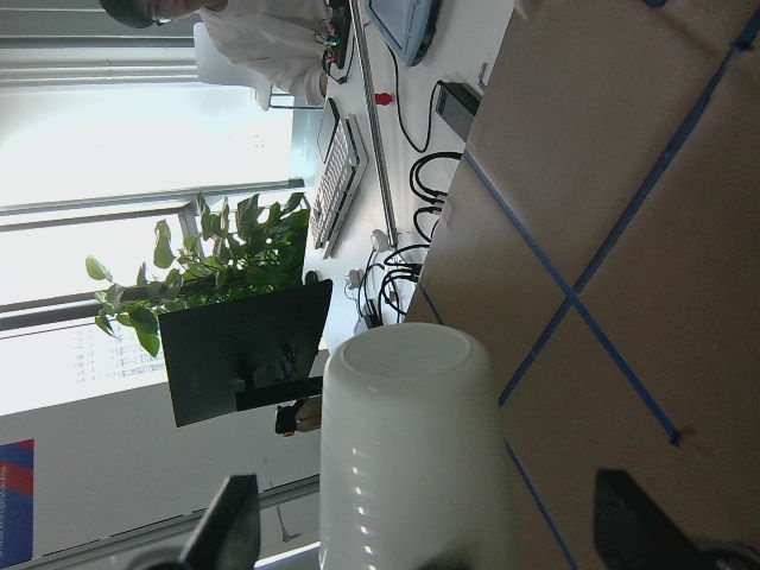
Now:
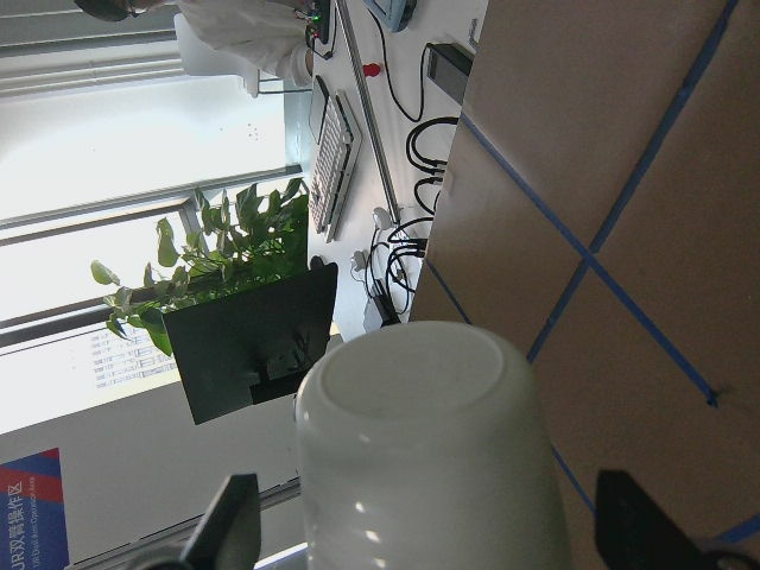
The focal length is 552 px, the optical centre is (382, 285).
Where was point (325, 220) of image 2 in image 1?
[324, 236]
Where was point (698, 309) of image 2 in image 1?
[668, 353]
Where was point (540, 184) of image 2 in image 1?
[533, 224]
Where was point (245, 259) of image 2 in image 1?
[239, 267]
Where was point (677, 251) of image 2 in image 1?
[652, 298]
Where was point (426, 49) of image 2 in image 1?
[437, 86]
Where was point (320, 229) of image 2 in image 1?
[318, 245]
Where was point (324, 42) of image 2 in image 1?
[340, 67]
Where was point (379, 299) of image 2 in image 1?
[370, 319]
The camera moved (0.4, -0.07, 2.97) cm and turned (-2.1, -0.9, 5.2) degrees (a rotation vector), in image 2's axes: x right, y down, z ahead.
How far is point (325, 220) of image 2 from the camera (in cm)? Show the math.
Same point in image 1: (324, 236)
Lens distortion: small
Corrected for the turn = (324, 236) rotated by (2.1, 0.9, -5.2) degrees = (327, 221)
Parallax in x = 327 - 325 = 2 px, too small to triangulate
Depth by eye: about 139.3 cm
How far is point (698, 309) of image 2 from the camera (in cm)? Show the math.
Same point in image 1: (668, 353)
Lens distortion: small
Corrected for the turn = (668, 353) rotated by (2.1, 0.9, -5.2) degrees = (682, 306)
Parallax in x = 682 - 698 = -16 px
Pixels from centre = 682 - 382 = 300 px
Depth = (focal length * move right - pixels from centre * move ahead) / parallax = (552 * 0.4 - 300 * 2.97) / (-16) = (220.8 - 891) / (-16) = -670.2 / (-16) = 41.9 cm
